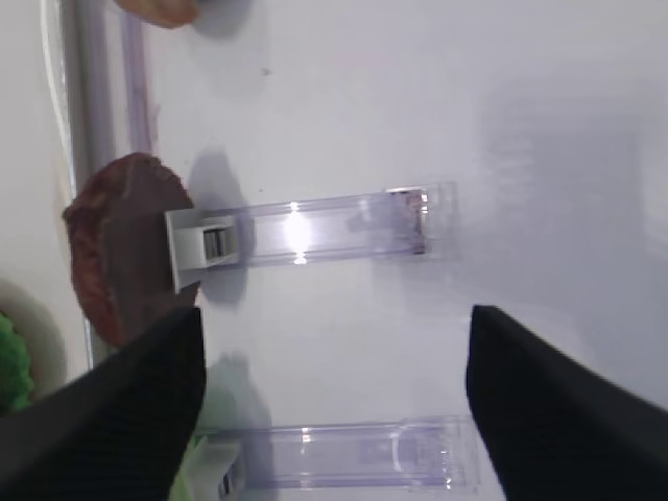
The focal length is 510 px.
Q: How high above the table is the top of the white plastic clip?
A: 4.7 centimetres.
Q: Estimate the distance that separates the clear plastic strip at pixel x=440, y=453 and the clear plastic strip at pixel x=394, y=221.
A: 12.8 centimetres.
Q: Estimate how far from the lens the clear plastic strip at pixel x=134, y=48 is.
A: 28.7 centimetres.
